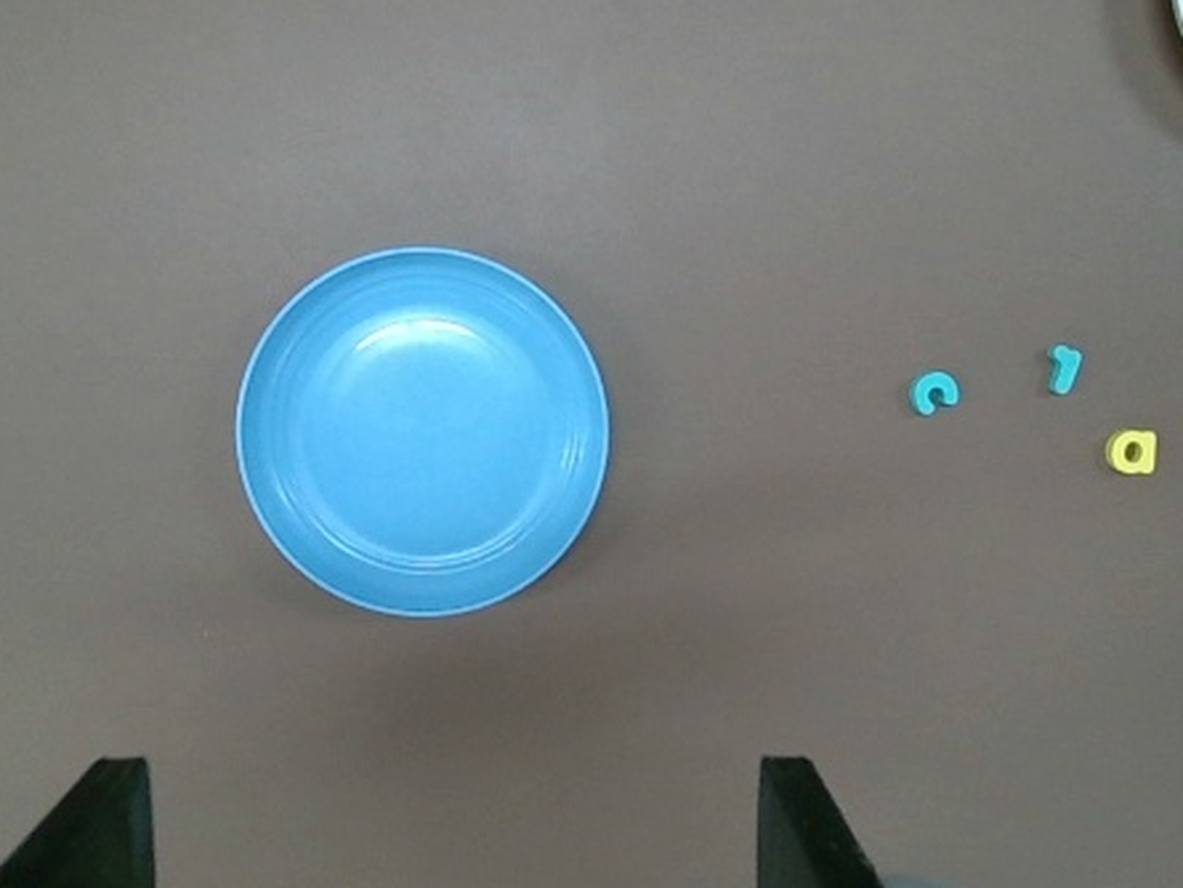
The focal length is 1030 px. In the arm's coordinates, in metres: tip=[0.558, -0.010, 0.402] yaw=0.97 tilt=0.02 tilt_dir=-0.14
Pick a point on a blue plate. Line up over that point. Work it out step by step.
Blue plate: at (421, 429)
Where the gripper would land: (500, 424)
Error right in the picture: about -0.044 m
Error up in the picture: about -0.001 m
Picture right, in the arm's axes = (cos(yaw), sin(yaw)) = (cos(0.97), sin(0.97)) = (0.565, 0.825)
Picture up, in the arm's axes = (-sin(yaw), cos(yaw)) = (-0.825, 0.565)
Move = error right * picture right + error up * picture up = -0.044 * (0.565, 0.825) + (-0.001) * (-0.825, 0.565) = (-0.024, -0.037) m
New position = tip + move = (0.558, -0.010) + (-0.024, -0.037) = (0.534, -0.047) m
Distance to move = sqrt((-0.024)^2 + (-0.037)^2) = 0.044 m
Already lined up (within 0.02 m)? 0.044 >= 0.02, so no
